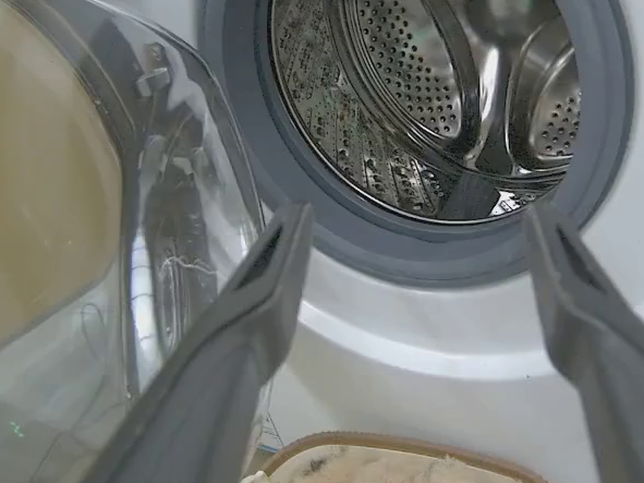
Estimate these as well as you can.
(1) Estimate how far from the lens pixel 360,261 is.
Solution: The camera sees pixel 360,261 at a depth of 0.484 m.
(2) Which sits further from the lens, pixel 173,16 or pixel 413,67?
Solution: Depth comparison of pixel 413,67 and pixel 173,16: the farther is pixel 413,67.
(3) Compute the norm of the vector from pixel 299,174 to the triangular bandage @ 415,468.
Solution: I don't see any triangular bandage in this image.
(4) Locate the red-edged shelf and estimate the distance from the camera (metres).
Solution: No red-edged shelf in view, so I can't say.
